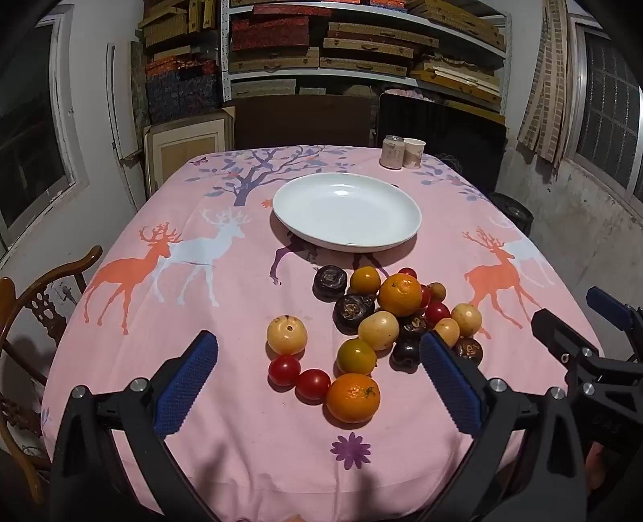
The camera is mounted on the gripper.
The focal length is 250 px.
Give me the range from the camera to pixel [411, 162]. I need it in m. Answer in a sentence.
Answer:
From the look of it, pixel [411, 162] is 0.650 m from the camera.
Give me the range from the camera to pixel [224, 353]. I need it in m. Answer in a sentence.
Answer:
From the look of it, pixel [224, 353] is 0.232 m from the camera.
Give me the range from the camera to pixel [365, 416]. I need it in m. Answer in a sentence.
Answer:
From the look of it, pixel [365, 416] is 0.171 m from the camera.
Give me the range from the camera to pixel [253, 115]. I need it in m. Answer in a sentence.
Answer:
From the look of it, pixel [253, 115] is 1.248 m from the camera.
Give me the range from the camera to pixel [166, 141]. I need it in m. Answer in a sentence.
Answer:
From the look of it, pixel [166, 141] is 1.214 m from the camera.
Give me the range from the camera to pixel [402, 73]. I need it in m. Answer in a sentence.
Answer:
From the look of it, pixel [402, 73] is 1.106 m from the camera.
distance camera pixel [216, 385]
I need it in m. Answer in a sentence.
Answer:
The estimated depth of pixel [216, 385] from the camera is 0.204 m.
